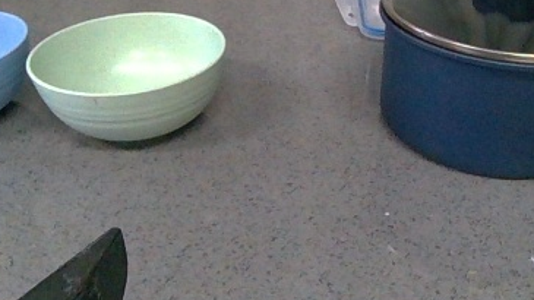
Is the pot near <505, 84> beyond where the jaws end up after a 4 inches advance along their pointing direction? Yes.
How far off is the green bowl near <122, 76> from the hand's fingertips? About 15.4 inches.
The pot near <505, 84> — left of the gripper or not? No.
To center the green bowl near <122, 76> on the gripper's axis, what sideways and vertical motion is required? Left: 6.1 inches / down: 5.3 inches.
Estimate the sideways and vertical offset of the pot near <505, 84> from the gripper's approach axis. Right: 4.1 inches / down: 3.1 inches.
